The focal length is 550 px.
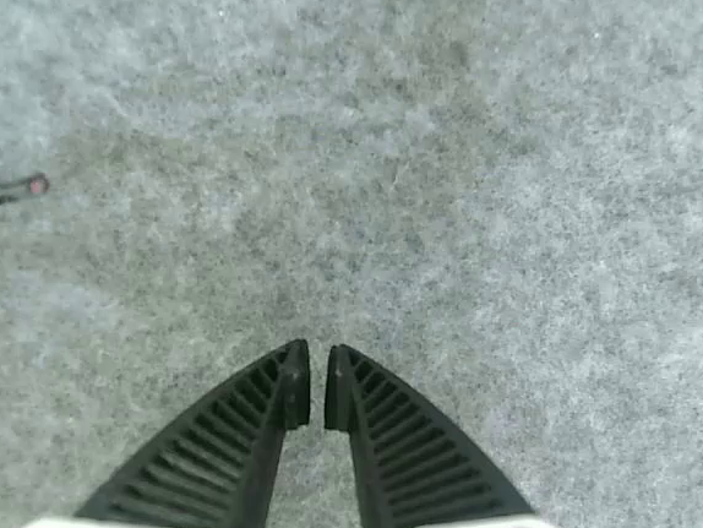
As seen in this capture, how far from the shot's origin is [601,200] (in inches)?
6.17

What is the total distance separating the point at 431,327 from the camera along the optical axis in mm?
143

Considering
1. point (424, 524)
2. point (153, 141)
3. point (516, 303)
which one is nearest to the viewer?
point (424, 524)

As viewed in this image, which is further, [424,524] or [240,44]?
[240,44]

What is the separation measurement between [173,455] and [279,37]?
99mm

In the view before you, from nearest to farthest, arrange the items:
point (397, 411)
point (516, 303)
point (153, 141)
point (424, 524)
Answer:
point (424, 524), point (397, 411), point (153, 141), point (516, 303)

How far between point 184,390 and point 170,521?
2.01 inches

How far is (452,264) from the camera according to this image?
145mm

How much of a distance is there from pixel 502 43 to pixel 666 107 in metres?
0.055

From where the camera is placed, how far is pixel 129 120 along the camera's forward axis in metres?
0.127

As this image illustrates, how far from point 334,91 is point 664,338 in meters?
0.117

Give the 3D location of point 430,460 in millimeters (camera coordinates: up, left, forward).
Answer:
(-33, -13, 92)

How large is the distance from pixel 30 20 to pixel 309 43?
0.204 feet

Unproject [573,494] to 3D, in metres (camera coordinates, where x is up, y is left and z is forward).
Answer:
(-0.063, -0.061, 0.150)

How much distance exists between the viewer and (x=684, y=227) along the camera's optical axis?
0.537 feet

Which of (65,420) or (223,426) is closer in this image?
(223,426)

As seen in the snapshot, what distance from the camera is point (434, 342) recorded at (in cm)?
14.3

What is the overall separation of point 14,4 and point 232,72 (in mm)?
48

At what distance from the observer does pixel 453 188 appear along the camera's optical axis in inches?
5.74

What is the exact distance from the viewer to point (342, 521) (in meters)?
0.134

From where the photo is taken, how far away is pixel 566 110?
155 millimetres

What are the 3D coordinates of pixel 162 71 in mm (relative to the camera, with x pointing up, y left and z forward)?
(44, 44, 129)

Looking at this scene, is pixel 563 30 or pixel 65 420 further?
pixel 563 30
